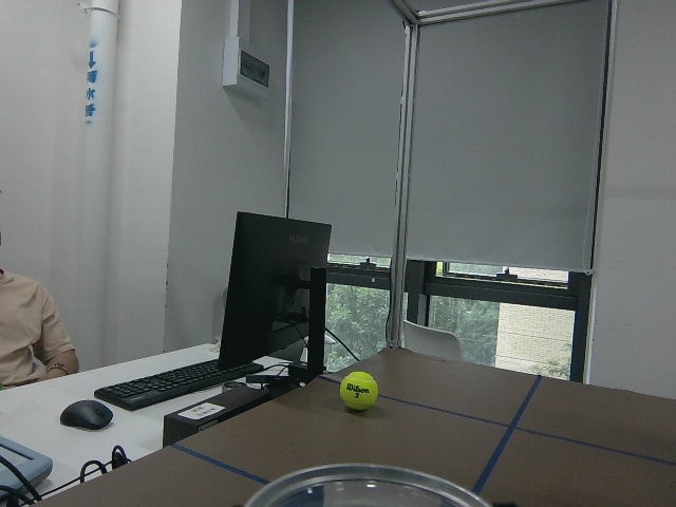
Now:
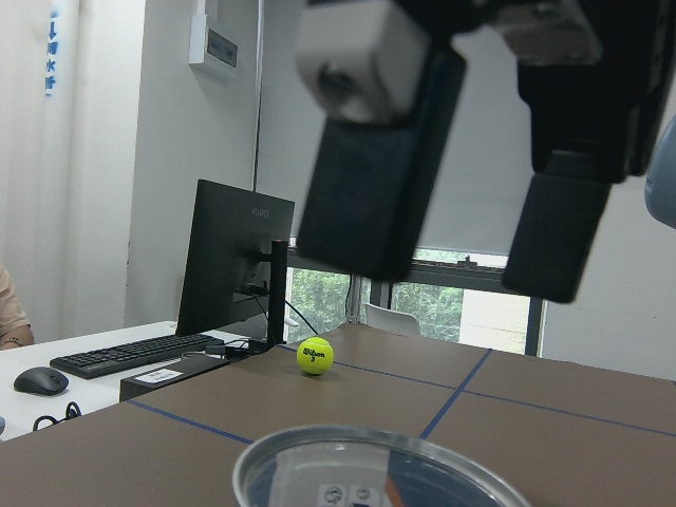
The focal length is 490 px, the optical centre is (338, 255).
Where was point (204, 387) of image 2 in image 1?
[248, 427]
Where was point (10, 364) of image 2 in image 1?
[56, 396]
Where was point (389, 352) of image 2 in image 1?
[433, 381]
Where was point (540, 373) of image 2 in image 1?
[595, 405]
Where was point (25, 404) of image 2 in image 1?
[72, 440]
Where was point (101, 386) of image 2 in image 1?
[145, 418]
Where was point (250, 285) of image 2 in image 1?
[290, 312]
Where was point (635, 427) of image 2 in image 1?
out of view
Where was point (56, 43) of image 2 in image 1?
[95, 72]
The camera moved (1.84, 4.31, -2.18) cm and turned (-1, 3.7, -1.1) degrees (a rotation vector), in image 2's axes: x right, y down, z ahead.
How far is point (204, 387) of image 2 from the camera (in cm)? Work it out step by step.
In image 1: (248, 427)
Lens distortion: small
Without the rotation = (248, 427) rotated by (1, -3.7, 1.1) degrees = (212, 418)
Shift in y = 418 - 387 = 31 px
Pixels from centre = 418 - 255 = 163 px
Depth = (focal length * move down - pixels from centre * move ahead) / shift = (490 * 4.31 - 163 * (-2.18)) / 31 = (2111.9 - (-355.34)) / 31 = 2467.24 / 31 = 79.6 cm
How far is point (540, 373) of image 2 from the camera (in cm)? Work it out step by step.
In image 1: (595, 405)
Lens distortion: small
Without the rotation = (595, 405) rotated by (1, -3.7, 1.1) degrees = (552, 396)
Shift in y = 396 - 373 = 23 px
Pixels from centre = 396 - 255 = 141 px
Depth = (focal length * move down - pixels from centre * move ahead) / shift = (490 * 4.31 - 141 * (-2.18)) / 23 = (2111.9 - (-307.38)) / 23 = 2419.28 / 23 = 105.2 cm
